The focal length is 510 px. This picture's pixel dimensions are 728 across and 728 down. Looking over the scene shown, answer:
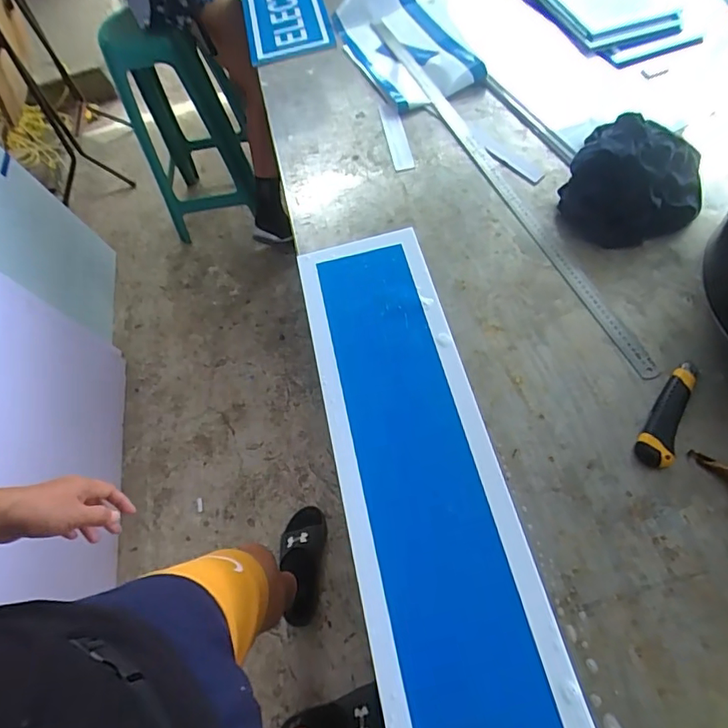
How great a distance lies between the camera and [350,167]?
0.959 m

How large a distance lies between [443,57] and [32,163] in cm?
175.7

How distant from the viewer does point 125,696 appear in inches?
13.06

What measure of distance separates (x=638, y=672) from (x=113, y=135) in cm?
250.9

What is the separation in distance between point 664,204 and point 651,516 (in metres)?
0.473

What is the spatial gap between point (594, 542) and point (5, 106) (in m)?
2.148

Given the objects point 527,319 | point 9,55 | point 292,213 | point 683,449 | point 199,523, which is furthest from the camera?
point 9,55

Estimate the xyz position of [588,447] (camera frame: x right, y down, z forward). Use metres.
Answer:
(0.280, 0.105, 0.634)

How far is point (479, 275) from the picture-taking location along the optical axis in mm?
791

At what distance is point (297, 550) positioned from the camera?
4.173 feet

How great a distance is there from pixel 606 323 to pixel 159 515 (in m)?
1.253

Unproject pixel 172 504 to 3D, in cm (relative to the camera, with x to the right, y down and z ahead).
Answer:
(-53.8, 39.6, 142.8)

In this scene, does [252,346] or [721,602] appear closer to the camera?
[721,602]

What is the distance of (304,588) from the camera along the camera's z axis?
126.2 centimetres

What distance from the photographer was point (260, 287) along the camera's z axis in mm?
1778

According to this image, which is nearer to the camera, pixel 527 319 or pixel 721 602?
pixel 721 602

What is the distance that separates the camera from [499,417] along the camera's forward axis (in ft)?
2.199

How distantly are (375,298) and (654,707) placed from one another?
583 mm

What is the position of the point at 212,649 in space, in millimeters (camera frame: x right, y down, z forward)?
(-152, 286, 508)

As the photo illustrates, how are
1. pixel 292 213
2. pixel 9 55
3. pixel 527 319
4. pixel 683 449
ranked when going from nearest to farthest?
pixel 683 449
pixel 527 319
pixel 292 213
pixel 9 55

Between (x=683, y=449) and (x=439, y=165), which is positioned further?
(x=439, y=165)

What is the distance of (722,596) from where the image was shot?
536mm

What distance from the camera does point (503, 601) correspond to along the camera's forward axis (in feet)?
1.905
